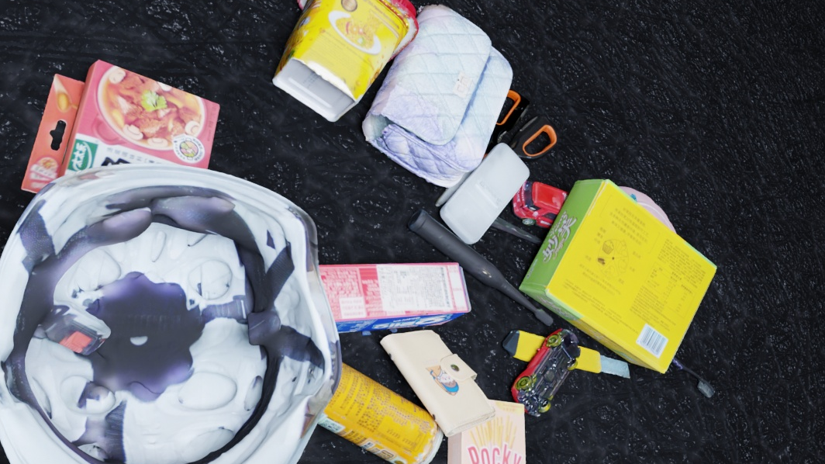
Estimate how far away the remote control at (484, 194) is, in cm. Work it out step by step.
Opposite edges: (518, 156), (452, 231)
Real span across the view ~ 11.7 cm
Apparent span = sqrt((518 - 452)**2 + (231 - 156)**2) = 100 px
Focal length ~ 710 px
Distance = focal length * real span / apparent span = 710 * 11.7 / 100 = 83.1 cm
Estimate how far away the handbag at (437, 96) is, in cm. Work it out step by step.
Opposite edges: (481, 28), (404, 168)
Real span across the view ~ 18.2 cm
Apparent span = sqrt((481 - 404)**2 + (168 - 28)**2) = 160 px
Distance = focal length * real span / apparent span = 710 * 18.2 / 160 = 80.8 cm
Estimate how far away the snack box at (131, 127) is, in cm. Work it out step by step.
Opposite edges: (35, 137), (219, 109)
Real span across the view ~ 15.6 cm
Apparent span = sqrt((219 - 35)**2 + (137 - 109)**2) = 186 px
Distance = focal length * real span / apparent span = 710 * 15.6 / 186 = 59.5 cm
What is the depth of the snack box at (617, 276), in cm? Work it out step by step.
Opposite edges: (550, 227), (692, 320)
Real span across the view ~ 20.9 cm
Apparent span = sqrt((692 - 550)**2 + (320 - 227)**2) = 170 px
Distance = focal length * real span / apparent span = 710 * 20.9 / 170 = 87.3 cm
